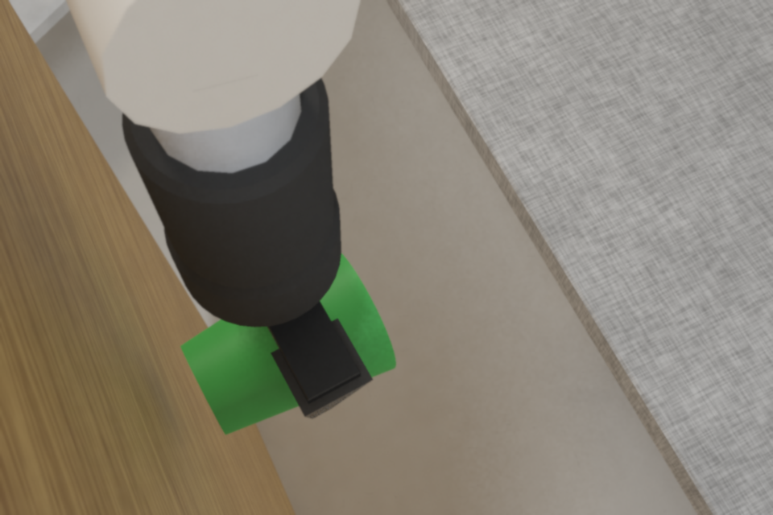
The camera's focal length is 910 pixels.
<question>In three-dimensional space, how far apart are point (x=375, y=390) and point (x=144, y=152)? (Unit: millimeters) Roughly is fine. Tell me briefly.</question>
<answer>The estimated distance from point (x=144, y=152) to point (x=375, y=390) is 1153 millimetres.</answer>
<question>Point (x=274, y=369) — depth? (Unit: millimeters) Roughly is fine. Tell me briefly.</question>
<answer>From the lens, point (x=274, y=369) is about 469 millimetres away.</answer>
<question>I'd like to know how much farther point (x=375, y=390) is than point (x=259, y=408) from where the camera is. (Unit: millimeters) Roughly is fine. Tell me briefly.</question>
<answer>Taking point (x=259, y=408) as the reference, point (x=375, y=390) is farther away by 920 millimetres.</answer>
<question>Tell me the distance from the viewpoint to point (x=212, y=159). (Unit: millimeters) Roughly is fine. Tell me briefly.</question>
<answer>Measured from the camera, point (x=212, y=159) is 260 millimetres away.</answer>
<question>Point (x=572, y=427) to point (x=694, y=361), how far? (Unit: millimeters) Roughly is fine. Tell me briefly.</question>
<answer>As the crow flies, point (x=572, y=427) to point (x=694, y=361) is 789 millimetres.</answer>
